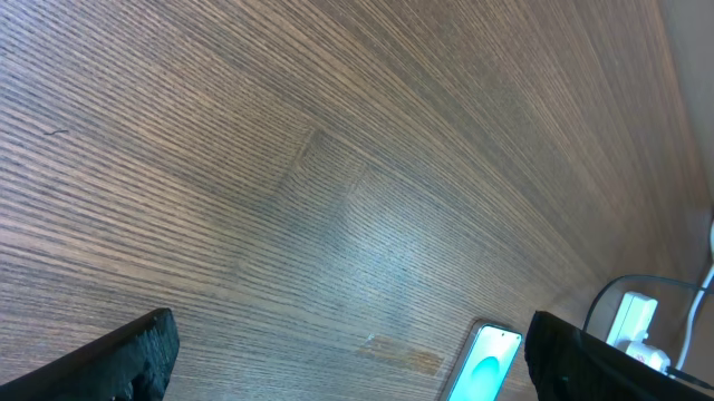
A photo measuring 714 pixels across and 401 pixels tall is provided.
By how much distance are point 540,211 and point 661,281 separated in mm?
399

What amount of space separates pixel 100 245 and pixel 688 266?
823 millimetres

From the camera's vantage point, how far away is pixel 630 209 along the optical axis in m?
0.42

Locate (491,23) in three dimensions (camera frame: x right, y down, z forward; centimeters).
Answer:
(8.5, -11.3, 22.8)

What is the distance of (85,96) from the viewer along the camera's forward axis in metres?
0.13

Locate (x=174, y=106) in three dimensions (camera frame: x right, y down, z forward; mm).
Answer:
(-73, -38, 143)

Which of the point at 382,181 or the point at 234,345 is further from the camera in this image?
the point at 382,181

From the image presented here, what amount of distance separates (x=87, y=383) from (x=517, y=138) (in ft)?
0.91

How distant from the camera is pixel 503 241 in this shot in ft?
0.95

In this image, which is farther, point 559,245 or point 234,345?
point 559,245

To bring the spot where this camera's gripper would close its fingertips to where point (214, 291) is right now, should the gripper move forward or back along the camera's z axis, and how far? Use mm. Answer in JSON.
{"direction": "forward", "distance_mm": 73}

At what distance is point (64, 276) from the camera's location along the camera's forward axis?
13.5 centimetres

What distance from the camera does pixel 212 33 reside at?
5.68 inches

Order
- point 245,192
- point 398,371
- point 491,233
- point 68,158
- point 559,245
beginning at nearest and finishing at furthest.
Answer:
point 68,158 < point 245,192 < point 398,371 < point 491,233 < point 559,245

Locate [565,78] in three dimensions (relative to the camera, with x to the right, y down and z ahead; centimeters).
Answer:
(16.5, -9.8, 28.5)

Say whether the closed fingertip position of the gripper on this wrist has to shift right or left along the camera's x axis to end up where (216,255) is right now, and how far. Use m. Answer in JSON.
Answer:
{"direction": "left", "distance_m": 0.063}

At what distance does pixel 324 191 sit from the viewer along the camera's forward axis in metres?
0.19

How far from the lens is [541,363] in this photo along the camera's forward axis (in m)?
0.09

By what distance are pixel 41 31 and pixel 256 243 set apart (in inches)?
4.30

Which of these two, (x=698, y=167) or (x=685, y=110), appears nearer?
(x=685, y=110)

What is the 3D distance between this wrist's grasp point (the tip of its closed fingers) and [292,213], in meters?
0.10

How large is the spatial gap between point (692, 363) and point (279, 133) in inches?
36.97

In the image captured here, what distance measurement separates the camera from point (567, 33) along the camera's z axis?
27.4cm

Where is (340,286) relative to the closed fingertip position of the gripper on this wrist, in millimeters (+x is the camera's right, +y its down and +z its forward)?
(-9, 15, 113)

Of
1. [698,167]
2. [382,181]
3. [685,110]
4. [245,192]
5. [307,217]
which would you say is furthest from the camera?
[698,167]

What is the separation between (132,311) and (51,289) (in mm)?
29

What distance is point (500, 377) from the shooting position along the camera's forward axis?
1.044ft
